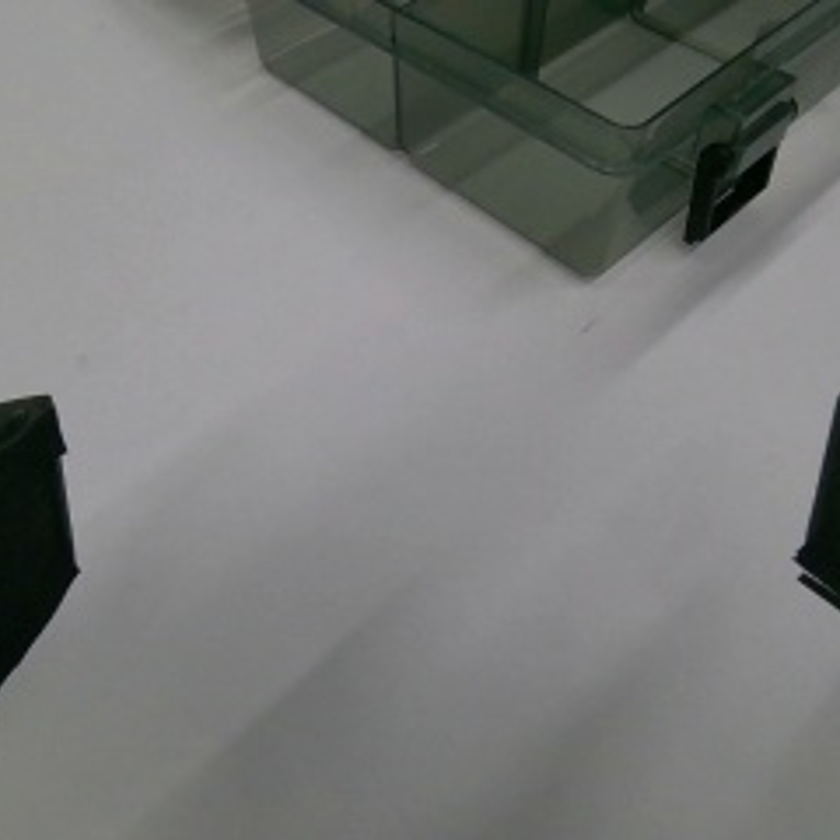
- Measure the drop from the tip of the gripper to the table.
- 0.036 m
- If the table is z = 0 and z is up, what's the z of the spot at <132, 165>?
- 0.000 m
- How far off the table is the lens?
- 0.130 m
